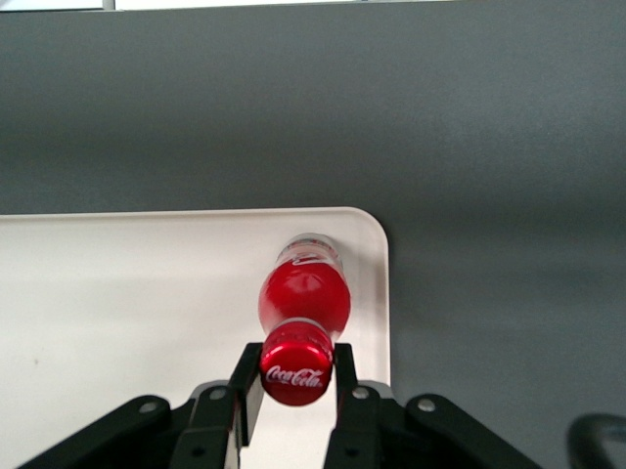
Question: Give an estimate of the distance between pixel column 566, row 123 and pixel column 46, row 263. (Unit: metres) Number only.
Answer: 0.471

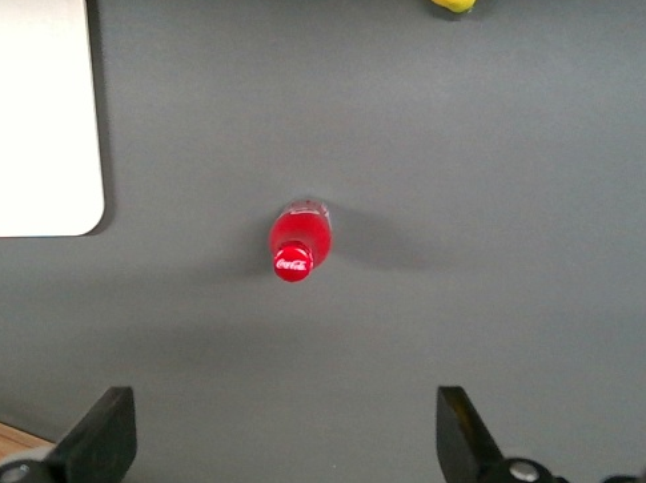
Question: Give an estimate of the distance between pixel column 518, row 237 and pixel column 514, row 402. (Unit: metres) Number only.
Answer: 0.190

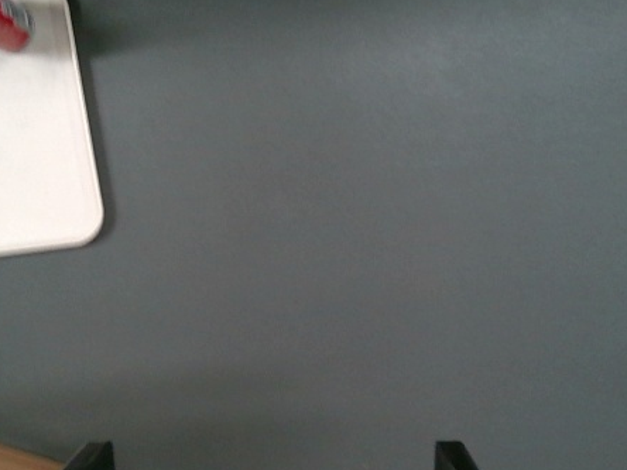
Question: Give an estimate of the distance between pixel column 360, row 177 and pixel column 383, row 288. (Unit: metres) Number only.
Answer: 0.118

